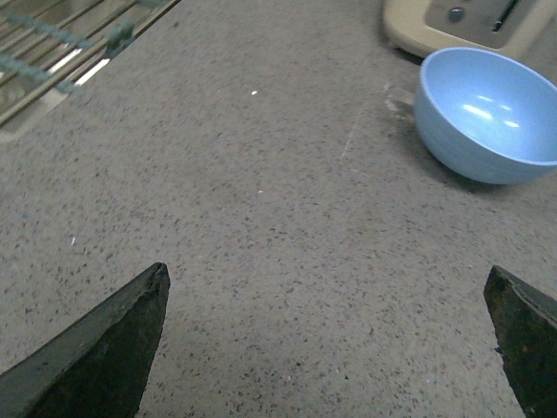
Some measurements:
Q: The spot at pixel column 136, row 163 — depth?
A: About 272 millimeters
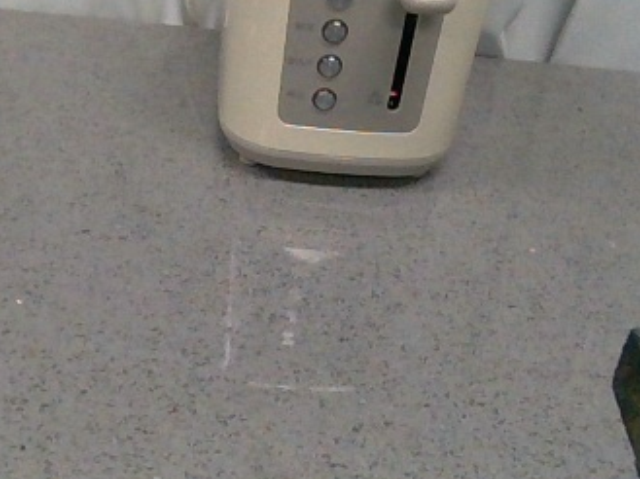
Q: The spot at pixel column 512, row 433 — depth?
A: About 350 millimeters
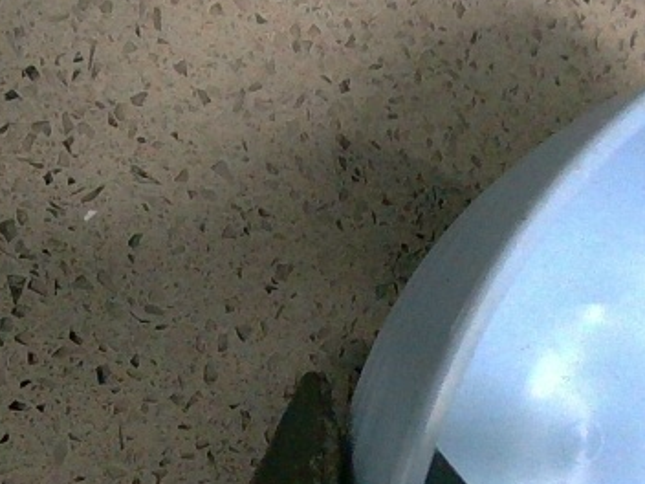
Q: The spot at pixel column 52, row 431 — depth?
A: About 103 millimeters
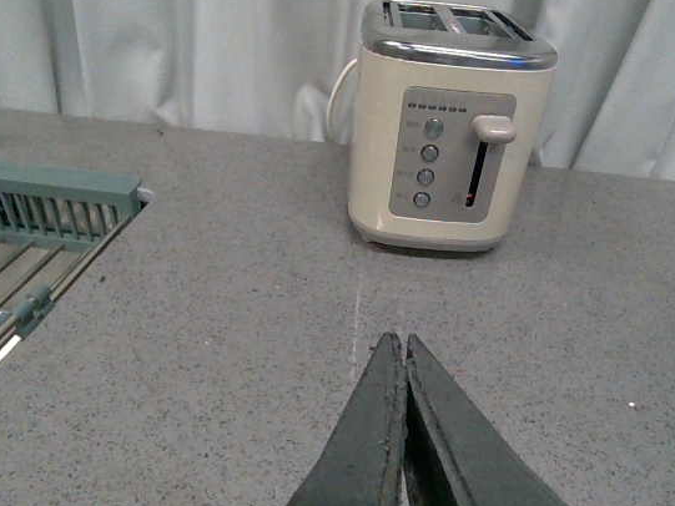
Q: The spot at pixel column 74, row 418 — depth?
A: About 296 millimeters
